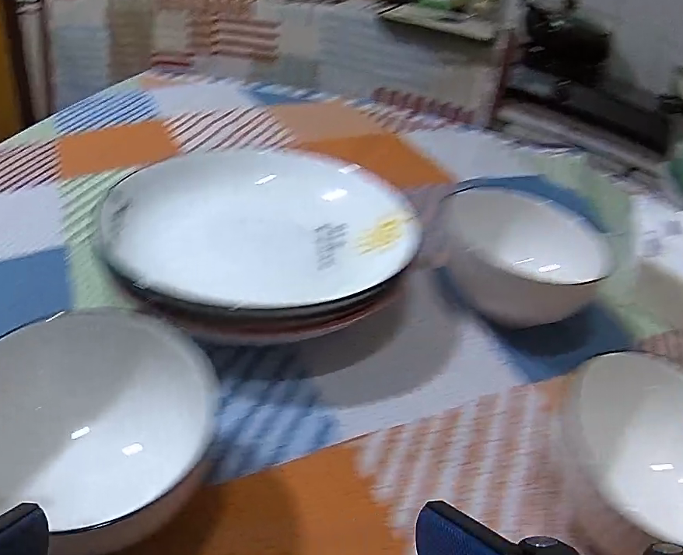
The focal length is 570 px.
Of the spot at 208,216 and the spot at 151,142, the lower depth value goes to the spot at 208,216.
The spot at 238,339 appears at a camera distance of 29 cm.
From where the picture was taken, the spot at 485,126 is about 140 cm away.
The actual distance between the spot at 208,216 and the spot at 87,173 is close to 18 cm.
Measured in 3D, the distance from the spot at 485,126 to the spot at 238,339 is 126 cm.
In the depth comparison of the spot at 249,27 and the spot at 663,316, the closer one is the spot at 663,316.
